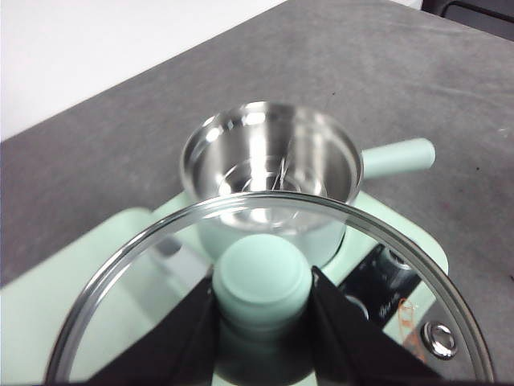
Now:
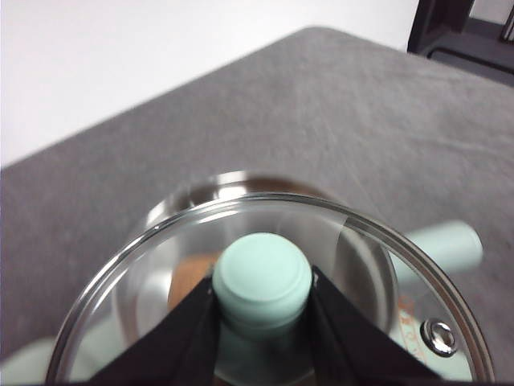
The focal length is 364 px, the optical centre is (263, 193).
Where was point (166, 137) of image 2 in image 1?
[197, 85]
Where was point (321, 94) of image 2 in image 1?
[331, 47]
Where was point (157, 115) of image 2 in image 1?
[188, 66]
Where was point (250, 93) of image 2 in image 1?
[267, 47]
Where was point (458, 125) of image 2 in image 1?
[452, 74]
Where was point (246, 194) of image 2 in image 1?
[267, 104]
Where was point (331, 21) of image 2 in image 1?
out of view
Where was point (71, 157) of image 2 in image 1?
[120, 101]
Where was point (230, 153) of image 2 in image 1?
[250, 98]
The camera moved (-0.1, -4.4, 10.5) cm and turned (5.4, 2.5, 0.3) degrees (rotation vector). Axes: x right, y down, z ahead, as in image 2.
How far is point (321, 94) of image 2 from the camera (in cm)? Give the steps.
In image 1: (331, 47)
Lens distortion: small
Without the rotation = (331, 47) rotated by (-5.4, -2.5, -0.3) degrees = (312, 86)
Disparity in x = 312 - 321 = -9 px, too small to triangulate
Depth ≈ 62.2 cm
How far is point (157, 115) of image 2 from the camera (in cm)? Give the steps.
In image 1: (188, 66)
Lens distortion: small
Without the rotation = (188, 66) rotated by (-5.4, -2.5, -0.3) degrees = (173, 103)
Disparity in x = 173 - 157 = 16 px
Pixels from centre = 173 - 263 = -90 px
Depth = (focal length × move right - pixels from centre × move ahead) / disparity = (364 × (-0.1) - (-90) × 10.5) / 16 = (-36.4 - (-945)) / 16 = 908.6 / 16 = 56.8 cm
